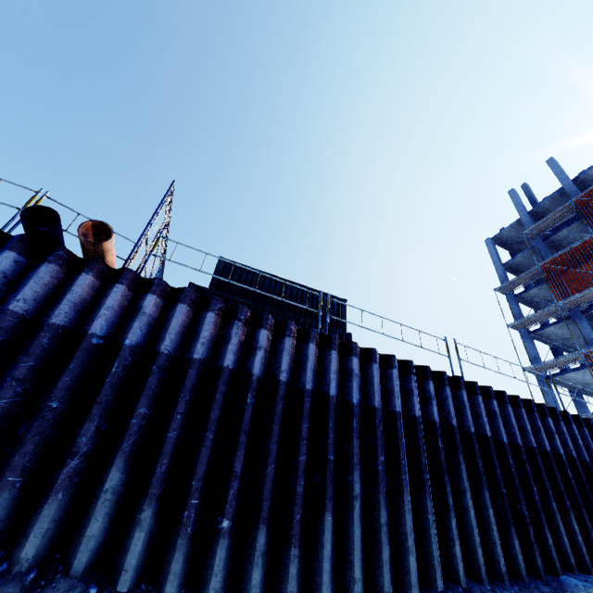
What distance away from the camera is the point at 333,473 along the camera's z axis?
4.74 meters

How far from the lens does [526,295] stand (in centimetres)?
2786

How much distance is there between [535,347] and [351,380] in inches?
1088

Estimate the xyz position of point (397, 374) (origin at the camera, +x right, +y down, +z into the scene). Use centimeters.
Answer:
(222, 171, 649)

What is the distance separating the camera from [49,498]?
330 centimetres

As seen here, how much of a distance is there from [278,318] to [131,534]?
7249mm

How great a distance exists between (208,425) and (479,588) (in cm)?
508

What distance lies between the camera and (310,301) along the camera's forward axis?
13.1 metres

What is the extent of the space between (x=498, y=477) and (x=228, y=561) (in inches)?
218

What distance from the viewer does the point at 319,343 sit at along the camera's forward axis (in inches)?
239

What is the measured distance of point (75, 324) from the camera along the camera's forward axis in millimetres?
4387

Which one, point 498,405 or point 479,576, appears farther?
point 498,405

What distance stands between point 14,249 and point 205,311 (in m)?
2.89

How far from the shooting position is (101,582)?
318 centimetres

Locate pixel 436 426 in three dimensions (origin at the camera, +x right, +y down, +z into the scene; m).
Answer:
(2.88, 2.67, 6.07)

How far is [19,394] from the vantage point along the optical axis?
3680 millimetres

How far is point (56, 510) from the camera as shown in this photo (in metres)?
3.29

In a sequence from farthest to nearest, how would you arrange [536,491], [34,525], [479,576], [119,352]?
[536,491] → [479,576] → [119,352] → [34,525]

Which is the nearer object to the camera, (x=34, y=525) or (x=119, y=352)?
(x=34, y=525)

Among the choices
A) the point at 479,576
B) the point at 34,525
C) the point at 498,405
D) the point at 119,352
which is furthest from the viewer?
the point at 498,405

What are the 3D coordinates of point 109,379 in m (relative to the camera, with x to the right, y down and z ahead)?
(-2.58, 1.15, 4.10)

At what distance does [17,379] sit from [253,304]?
6.83m
